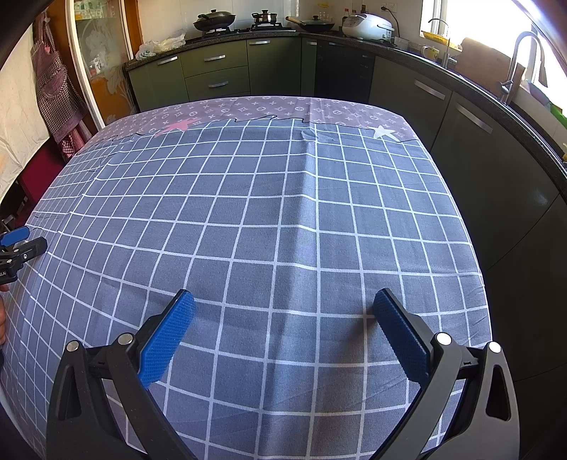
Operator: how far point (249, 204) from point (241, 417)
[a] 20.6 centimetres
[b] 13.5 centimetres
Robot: b
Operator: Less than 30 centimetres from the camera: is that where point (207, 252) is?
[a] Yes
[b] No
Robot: a
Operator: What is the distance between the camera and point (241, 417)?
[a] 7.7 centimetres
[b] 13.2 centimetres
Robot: a
